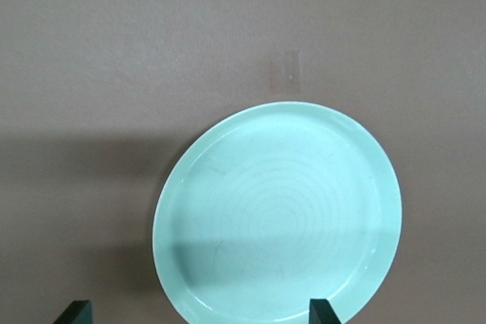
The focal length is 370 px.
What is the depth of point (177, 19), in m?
0.236
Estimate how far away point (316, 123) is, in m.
0.260
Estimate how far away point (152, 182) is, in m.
0.251
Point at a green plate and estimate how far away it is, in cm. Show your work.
Location: (279, 214)
Edge pixels: (162, 285), (391, 165)
Span in pixels = sqrt((391 - 162)**2 + (285 - 165)**2) = 259 px
Physical span ~ 18.4 cm
Depth = focal length * physical span / span in pixels = 370 * 18.4 / 259 = 26.3 cm
